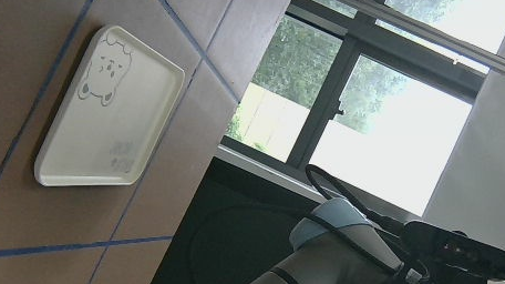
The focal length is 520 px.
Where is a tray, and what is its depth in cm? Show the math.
Pixel: (124, 91)
Edge pixels: (78, 185), (146, 45)
Apparent size = √((146 − 78)² + (185 − 45)²) = 156 px
Actual size ≈ 22.6 cm
Distance = focal length × actual size ÷ apparent size = 520 × 22.6 ÷ 156 = 75.3 cm
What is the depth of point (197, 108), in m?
1.099
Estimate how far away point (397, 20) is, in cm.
137.7
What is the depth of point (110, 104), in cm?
73.7
